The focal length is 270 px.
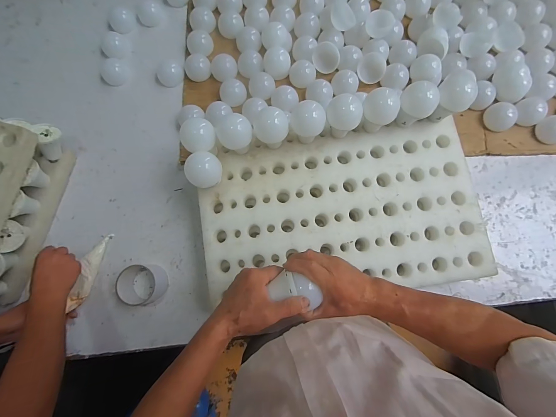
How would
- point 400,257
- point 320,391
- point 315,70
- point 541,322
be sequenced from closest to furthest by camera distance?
point 320,391
point 400,257
point 315,70
point 541,322

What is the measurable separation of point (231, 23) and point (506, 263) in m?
0.866

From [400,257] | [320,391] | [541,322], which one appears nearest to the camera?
[320,391]

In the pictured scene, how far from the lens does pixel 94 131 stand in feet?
2.268

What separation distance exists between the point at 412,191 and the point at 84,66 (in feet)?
2.886

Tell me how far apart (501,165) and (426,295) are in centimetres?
46.4

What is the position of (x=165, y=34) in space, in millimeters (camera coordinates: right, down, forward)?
(-305, -474, 746)

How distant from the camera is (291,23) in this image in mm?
697

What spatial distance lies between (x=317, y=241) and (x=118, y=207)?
1.572 ft

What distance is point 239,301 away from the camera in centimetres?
35.1

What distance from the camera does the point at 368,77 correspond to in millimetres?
663

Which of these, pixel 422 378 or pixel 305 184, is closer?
pixel 422 378

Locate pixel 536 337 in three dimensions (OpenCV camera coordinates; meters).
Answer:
(0.300, 0.150, 0.317)

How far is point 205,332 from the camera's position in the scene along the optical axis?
1.127 feet

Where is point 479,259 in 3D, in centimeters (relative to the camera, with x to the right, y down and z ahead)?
(39.3, 9.9, 53.3)

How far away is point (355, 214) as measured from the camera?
1.824 ft

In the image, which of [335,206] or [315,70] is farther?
[315,70]

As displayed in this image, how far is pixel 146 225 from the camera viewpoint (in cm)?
64.4

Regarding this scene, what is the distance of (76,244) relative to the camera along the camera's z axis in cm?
63.3

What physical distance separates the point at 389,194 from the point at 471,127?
305mm

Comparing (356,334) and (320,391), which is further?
(356,334)

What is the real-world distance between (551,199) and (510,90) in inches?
10.52

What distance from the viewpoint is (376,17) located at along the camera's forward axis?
65.7 cm
